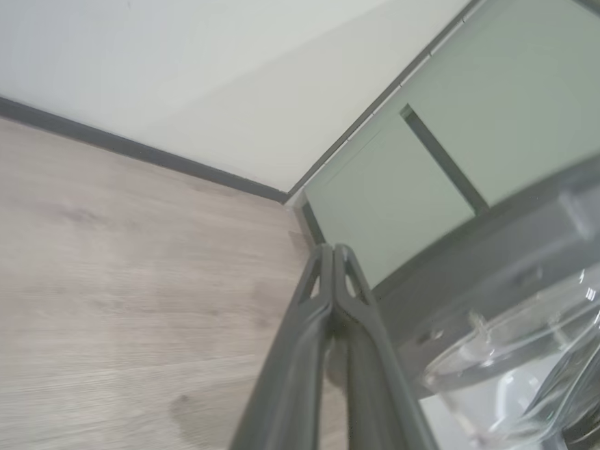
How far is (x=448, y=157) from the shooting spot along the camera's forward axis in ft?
2.478

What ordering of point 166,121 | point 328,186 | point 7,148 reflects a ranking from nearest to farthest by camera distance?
point 7,148 → point 166,121 → point 328,186

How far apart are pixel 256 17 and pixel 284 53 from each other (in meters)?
0.096

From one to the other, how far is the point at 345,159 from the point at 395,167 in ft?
0.616

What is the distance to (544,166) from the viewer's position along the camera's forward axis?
587 millimetres

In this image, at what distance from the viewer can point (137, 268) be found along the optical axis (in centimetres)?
68.4

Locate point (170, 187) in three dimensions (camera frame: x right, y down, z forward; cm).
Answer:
(-32.5, -9.6, 90.1)

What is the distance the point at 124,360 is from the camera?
0.550 meters

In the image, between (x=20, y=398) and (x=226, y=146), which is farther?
(x=226, y=146)

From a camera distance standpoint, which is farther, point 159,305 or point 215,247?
point 215,247

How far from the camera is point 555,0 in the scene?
2.018ft

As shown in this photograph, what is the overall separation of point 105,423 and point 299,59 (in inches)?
31.11

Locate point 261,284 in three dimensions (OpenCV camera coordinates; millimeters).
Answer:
(-95, 148, 851)

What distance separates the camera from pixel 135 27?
0.701m

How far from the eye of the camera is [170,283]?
27.67 inches

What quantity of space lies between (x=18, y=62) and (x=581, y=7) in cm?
110.3

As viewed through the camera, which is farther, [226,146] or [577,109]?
[226,146]

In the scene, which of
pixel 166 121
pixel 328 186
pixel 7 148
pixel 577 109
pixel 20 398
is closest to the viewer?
pixel 20 398

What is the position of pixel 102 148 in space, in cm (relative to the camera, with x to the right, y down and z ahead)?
(-46.5, -18.2, 85.4)

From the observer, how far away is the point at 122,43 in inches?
28.27

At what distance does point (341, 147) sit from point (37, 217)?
0.742 meters

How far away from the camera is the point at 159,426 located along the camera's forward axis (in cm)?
51.1

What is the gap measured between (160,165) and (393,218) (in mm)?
626
